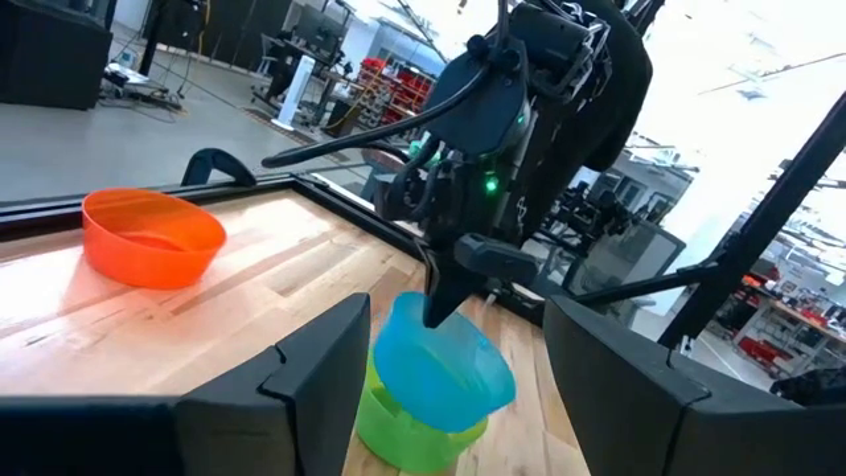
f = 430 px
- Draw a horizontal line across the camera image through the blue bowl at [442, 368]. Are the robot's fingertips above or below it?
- above
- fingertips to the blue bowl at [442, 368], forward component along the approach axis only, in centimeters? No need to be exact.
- 16cm
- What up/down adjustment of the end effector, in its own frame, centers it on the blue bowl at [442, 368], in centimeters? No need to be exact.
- down 14cm
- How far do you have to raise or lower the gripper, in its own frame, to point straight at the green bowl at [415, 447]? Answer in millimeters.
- down 201mm
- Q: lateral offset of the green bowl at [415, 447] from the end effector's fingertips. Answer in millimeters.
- left 18mm
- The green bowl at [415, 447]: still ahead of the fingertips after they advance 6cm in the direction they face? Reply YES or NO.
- YES
